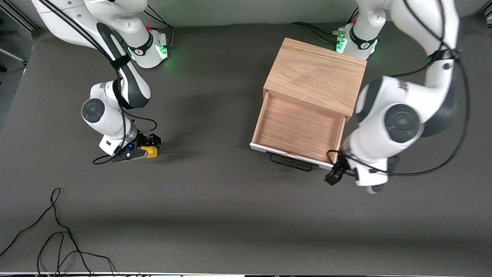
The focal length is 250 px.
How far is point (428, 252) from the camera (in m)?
0.922
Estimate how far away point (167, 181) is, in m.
1.062
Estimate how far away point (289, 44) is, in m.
1.018
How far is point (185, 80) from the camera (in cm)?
123.0
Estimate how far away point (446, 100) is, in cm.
48.3
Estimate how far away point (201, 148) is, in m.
1.108
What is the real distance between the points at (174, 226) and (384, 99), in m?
0.865
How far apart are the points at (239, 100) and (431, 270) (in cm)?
99.9
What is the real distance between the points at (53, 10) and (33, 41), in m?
1.048
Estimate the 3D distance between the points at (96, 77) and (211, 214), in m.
0.904
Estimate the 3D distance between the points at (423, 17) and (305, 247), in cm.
80.6
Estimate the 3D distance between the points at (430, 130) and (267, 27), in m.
1.026
